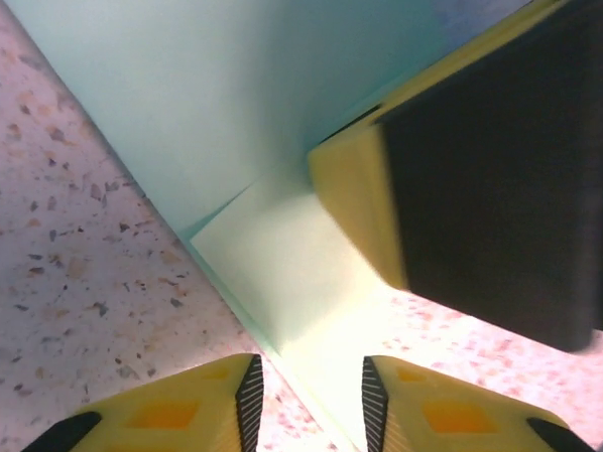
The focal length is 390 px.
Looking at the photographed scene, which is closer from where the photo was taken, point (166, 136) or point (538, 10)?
point (538, 10)

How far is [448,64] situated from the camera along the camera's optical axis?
0.080 meters

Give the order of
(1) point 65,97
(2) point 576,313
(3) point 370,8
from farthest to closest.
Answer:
(3) point 370,8, (1) point 65,97, (2) point 576,313

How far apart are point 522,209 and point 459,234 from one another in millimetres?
11

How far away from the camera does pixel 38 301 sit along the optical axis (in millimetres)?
88

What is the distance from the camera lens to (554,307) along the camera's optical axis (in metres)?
0.065

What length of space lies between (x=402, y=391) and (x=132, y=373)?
0.223ft

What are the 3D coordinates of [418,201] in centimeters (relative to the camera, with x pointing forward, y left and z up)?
(6.8, -2.1, 0.4)

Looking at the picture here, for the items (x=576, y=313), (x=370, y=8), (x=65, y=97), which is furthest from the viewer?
(x=370, y=8)

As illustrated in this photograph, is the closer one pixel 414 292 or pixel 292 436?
pixel 414 292

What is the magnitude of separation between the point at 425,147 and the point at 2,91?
0.084 meters

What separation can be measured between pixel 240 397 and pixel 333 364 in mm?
58

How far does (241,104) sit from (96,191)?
40 millimetres

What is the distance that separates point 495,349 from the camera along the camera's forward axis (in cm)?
15.3

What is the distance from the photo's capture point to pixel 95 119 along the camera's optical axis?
0.087m

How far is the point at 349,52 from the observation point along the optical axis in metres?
0.109

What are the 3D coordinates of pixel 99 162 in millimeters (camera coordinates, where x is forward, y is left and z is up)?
(89, 46, 14)

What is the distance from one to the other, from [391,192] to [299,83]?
0.050 m

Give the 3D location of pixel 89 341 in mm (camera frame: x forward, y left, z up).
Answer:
(94, 51, -28)

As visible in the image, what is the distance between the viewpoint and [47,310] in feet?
0.293

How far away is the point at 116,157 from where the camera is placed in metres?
0.090

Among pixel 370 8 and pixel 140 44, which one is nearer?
pixel 140 44

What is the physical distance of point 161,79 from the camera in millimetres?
91
